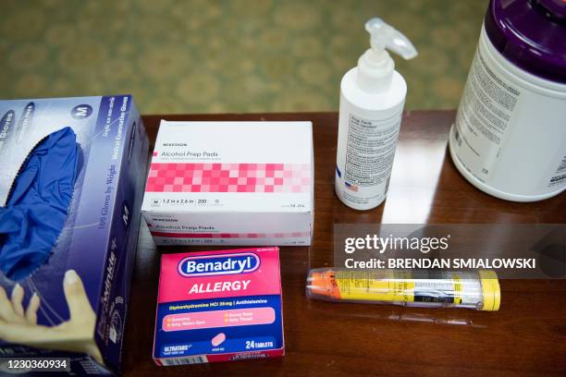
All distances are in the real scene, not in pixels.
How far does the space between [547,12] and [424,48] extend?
906 millimetres

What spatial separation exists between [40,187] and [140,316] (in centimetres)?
17

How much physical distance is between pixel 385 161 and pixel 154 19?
1060 millimetres

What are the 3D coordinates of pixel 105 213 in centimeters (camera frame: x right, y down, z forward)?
(-17, 3, 52)

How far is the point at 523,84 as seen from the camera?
0.49 metres

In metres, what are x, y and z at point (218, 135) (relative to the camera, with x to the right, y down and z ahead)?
(-0.07, -0.06, 0.61)

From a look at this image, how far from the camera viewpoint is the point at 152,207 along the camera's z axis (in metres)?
0.55

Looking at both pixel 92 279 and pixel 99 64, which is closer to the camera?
pixel 92 279

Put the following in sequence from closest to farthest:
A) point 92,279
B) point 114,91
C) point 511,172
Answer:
point 92,279, point 511,172, point 114,91

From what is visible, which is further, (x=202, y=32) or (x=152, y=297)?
(x=202, y=32)

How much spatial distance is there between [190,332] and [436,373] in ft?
0.82

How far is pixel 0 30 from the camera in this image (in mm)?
1417

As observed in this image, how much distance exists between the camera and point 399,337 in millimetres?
549

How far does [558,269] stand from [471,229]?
10 cm

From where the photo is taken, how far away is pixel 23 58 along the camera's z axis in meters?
1.37

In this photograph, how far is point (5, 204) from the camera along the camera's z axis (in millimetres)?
535

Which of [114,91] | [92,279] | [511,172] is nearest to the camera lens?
[92,279]

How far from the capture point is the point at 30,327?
0.47 metres

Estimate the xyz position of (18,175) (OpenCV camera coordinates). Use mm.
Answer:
(-277, -14, 553)

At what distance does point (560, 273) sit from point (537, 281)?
0.10 ft

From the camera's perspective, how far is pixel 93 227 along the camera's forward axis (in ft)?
1.69

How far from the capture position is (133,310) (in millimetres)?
574

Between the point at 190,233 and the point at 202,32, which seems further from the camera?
the point at 202,32
